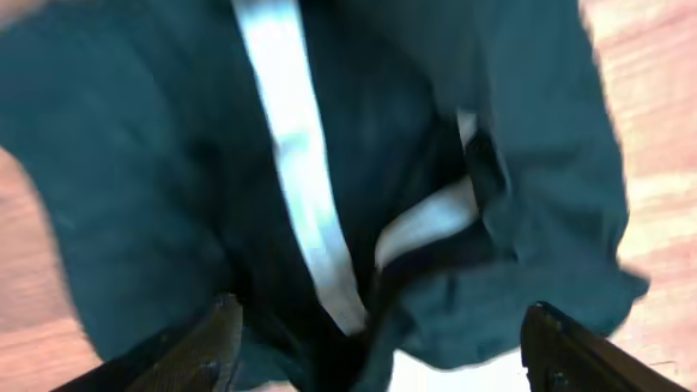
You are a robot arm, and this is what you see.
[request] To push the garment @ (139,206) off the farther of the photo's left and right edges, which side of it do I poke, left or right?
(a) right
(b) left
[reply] (b) left
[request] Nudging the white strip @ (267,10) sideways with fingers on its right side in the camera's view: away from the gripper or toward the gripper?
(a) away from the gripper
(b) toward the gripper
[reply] (a) away from the gripper
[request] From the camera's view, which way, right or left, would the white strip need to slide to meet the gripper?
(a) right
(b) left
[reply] (a) right
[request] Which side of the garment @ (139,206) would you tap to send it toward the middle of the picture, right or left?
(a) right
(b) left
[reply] (b) left
